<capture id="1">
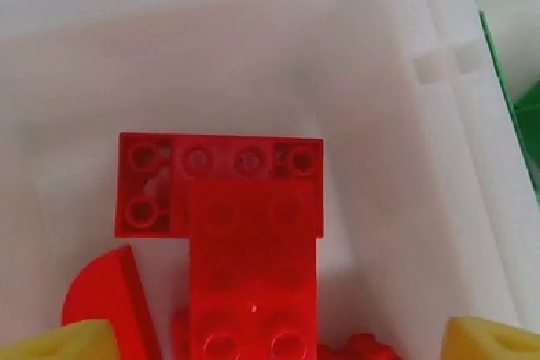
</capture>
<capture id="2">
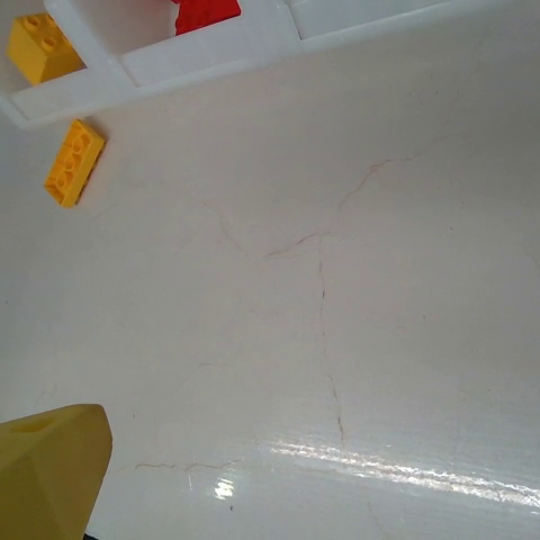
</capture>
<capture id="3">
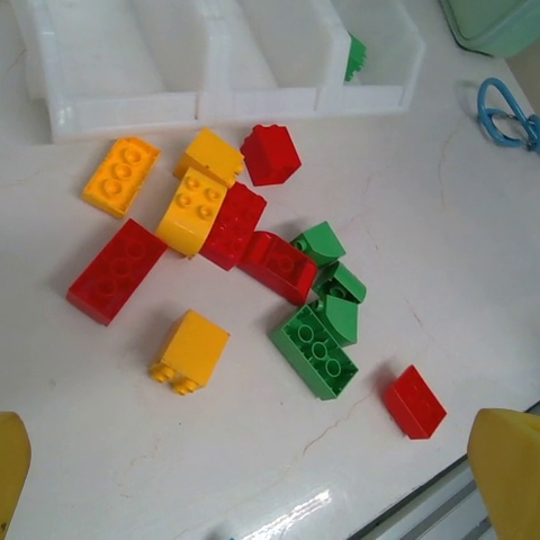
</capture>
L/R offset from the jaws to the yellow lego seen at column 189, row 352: Left by 0.033 m
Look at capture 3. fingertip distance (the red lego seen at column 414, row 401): 0.286 m
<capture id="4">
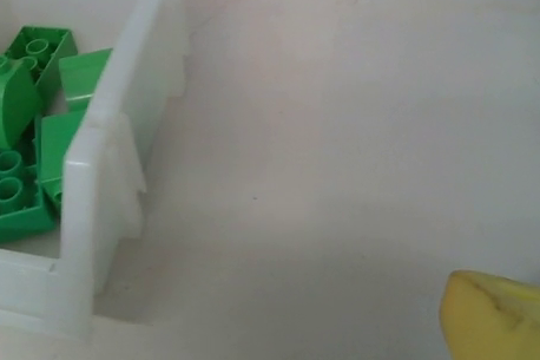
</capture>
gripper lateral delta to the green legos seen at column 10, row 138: Left by 0.095 m
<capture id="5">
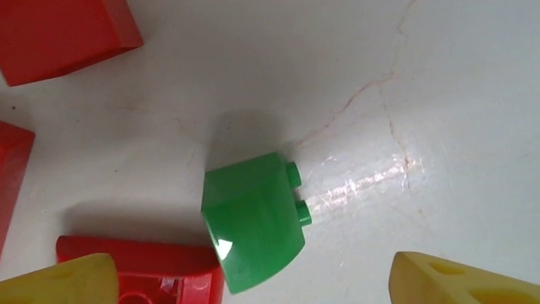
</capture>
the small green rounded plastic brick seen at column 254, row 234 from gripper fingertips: 0.021 m
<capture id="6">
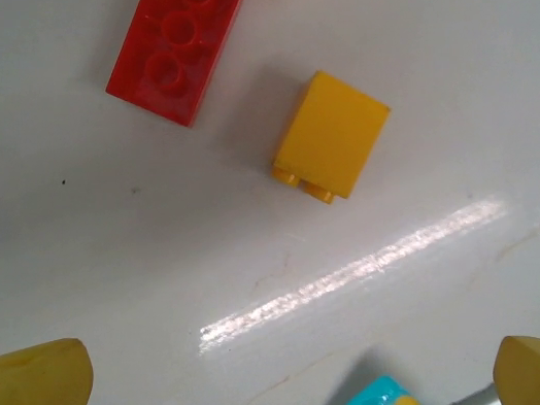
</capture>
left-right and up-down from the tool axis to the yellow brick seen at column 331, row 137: Right by 0.015 m; up by 0.031 m
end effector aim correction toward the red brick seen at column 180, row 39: Left by 0.040 m; up by 0.064 m
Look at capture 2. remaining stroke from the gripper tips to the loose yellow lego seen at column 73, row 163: 0.269 m
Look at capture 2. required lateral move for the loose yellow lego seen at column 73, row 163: Left
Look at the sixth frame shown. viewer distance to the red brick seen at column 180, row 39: 0.146 m
